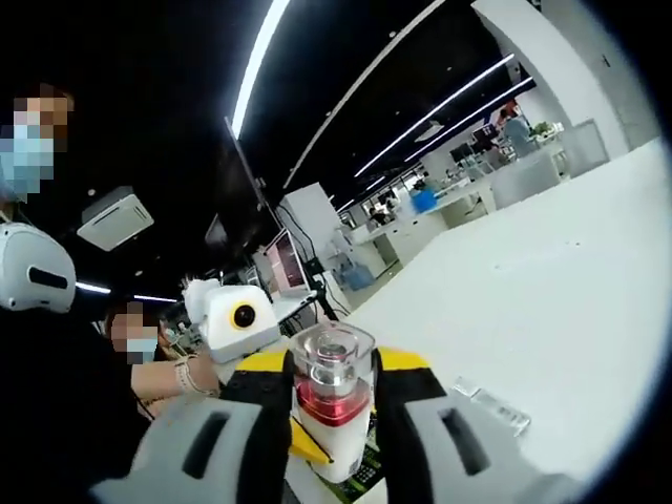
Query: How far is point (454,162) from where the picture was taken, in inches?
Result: Approximately 180.7 in.
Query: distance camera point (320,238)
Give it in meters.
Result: Approximately 4.830 m.
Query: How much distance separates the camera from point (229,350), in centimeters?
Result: Approximately 17.0 cm.
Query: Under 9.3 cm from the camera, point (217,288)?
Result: No.
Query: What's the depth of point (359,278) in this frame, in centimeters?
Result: Approximately 381.7 cm.
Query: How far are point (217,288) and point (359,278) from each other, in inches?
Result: Approximately 145.0 in.
